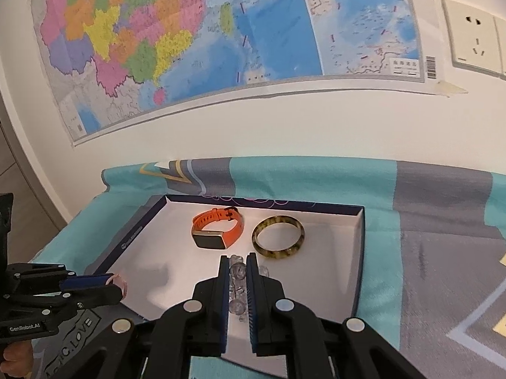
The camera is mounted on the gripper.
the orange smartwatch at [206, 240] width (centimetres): 7
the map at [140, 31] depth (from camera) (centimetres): 28
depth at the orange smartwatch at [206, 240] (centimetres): 27
